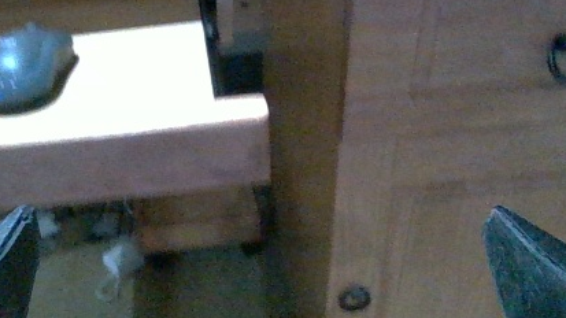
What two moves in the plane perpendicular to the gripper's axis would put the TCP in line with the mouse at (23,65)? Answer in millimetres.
The in-plane displacement from the gripper axis to the mouse at (23,65) amounts to 126 millimetres left and 79 millimetres down.
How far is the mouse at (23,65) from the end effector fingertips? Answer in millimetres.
From the fingertips, the distance to the mouse at (23,65) comes to 275 millimetres.
